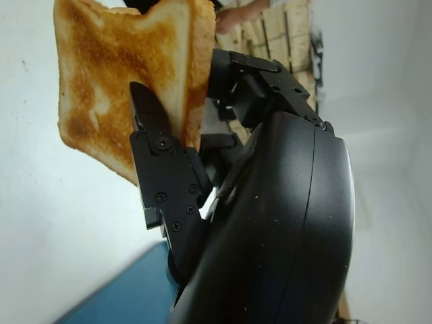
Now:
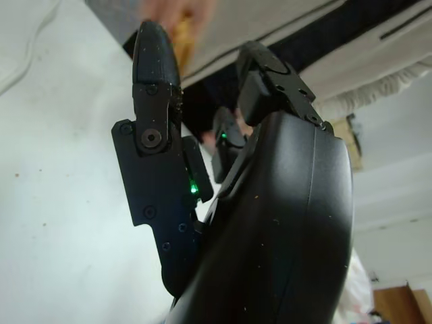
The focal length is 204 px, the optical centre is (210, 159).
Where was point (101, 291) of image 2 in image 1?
[64, 247]
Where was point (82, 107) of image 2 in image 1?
[34, 25]
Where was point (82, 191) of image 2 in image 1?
[36, 139]
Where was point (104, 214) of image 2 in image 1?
[65, 167]
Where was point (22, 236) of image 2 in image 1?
out of view
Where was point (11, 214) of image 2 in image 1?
out of view
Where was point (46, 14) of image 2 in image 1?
out of view
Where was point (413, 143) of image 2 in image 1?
[360, 121]
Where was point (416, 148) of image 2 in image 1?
[360, 127]
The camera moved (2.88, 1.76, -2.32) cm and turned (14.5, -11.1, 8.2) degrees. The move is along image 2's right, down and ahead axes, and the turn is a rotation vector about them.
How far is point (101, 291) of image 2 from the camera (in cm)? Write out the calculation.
In image 1: (64, 247)
Lens distortion: small
Corrected for the turn = (64, 247) rotated by (-14.5, 11.1, -8.2) degrees = (117, 322)
Shift in y = 322 - 291 = 31 px
Pixels from centre = 322 - 159 = 163 px
Depth = (focal length * move down - pixels from centre * move ahead) / shift = (204 * 1.76 - 163 * (-2.32)) / 31 = (359.04 - (-378.16)) / 31 = 737.2 / 31 = 23.8 cm
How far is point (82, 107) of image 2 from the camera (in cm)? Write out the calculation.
In image 1: (34, 25)
Lens distortion: too large to triangulate
Estimated depth ~ 29.7 cm
